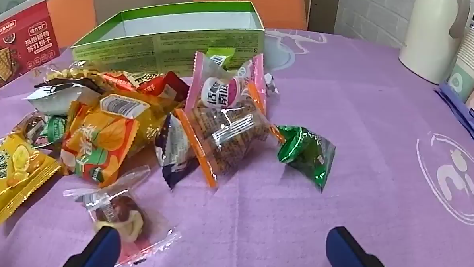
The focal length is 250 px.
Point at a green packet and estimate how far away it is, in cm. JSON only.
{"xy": [306, 154], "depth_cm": 19.0}
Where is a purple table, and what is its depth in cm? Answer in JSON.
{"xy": [312, 207], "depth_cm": 18.0}
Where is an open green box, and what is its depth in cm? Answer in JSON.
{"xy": [169, 42], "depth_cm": 28.5}
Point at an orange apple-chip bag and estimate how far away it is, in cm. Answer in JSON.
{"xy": [98, 144], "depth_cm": 18.5}
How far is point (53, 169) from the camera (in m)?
0.196
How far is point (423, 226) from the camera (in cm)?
15.7
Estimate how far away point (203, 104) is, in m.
0.224
